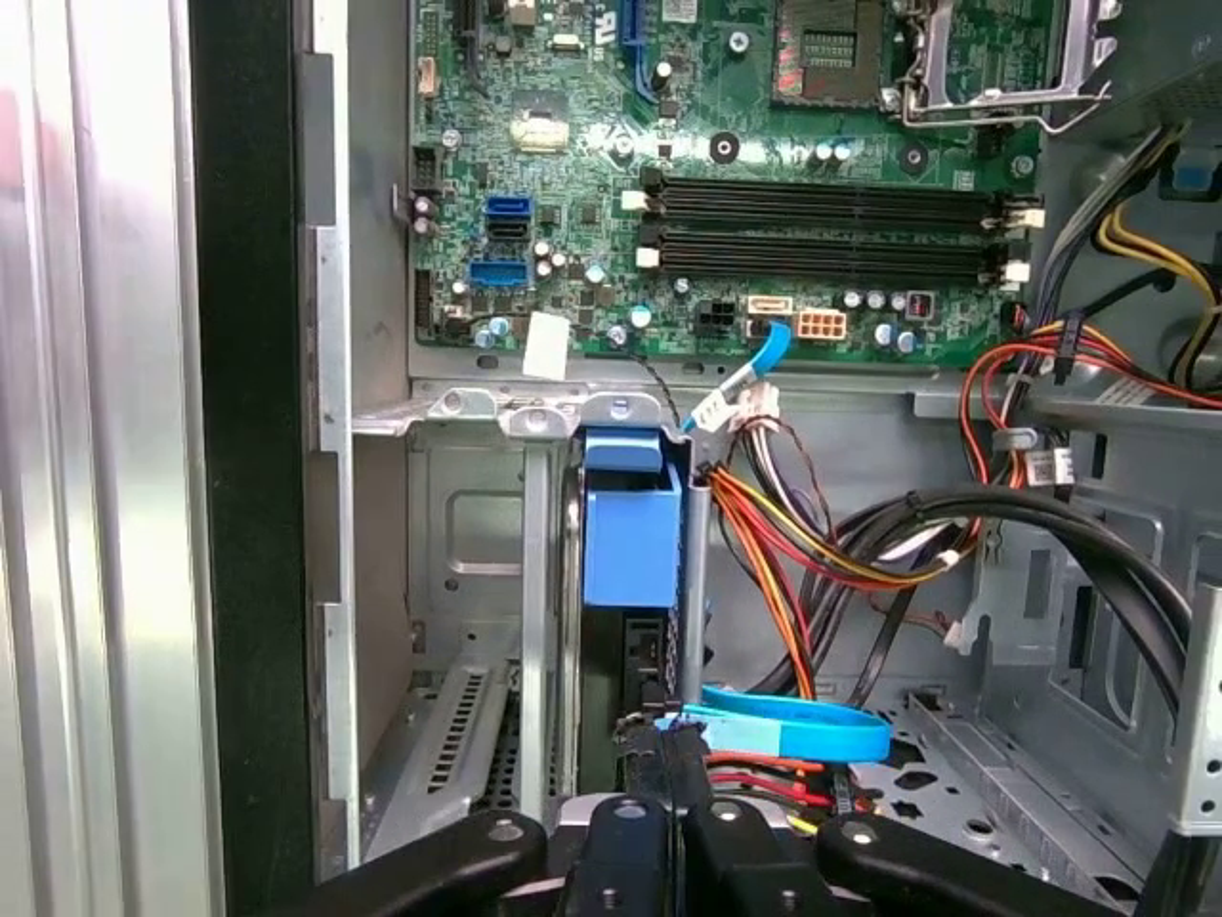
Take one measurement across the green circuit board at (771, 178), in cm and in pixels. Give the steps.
Actual span ≈ 24.5 cm
Endpoints: (410, 167), (1033, 187)
Span in the image = √((1033 − 410)² + (187 − 167)²) = 623 px
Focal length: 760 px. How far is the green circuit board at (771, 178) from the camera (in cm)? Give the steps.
Depth = focal length × actual span ÷ span in the image = 760 × 24.5 ÷ 623 = 29.9 cm
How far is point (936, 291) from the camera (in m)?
0.303
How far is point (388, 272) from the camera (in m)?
0.274
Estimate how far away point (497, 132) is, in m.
0.290
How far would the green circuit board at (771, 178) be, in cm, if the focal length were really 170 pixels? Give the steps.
Depth = focal length × actual span ÷ span in the image = 170 × 24.5 ÷ 623 = 6.7 cm
